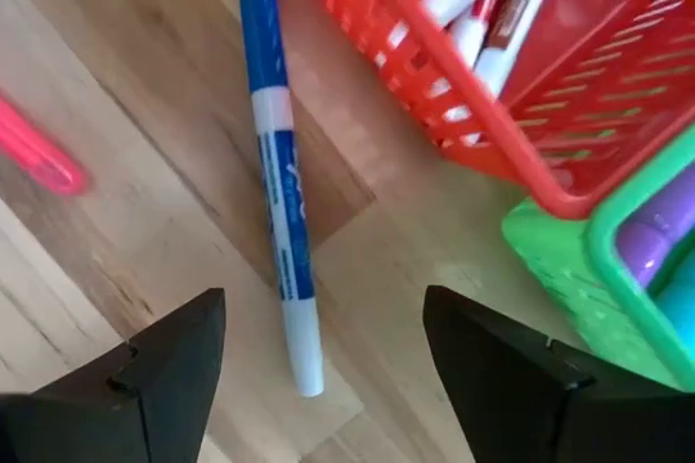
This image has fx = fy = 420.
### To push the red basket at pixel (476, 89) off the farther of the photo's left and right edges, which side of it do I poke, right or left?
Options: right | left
right

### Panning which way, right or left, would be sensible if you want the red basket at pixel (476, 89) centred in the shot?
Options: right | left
right

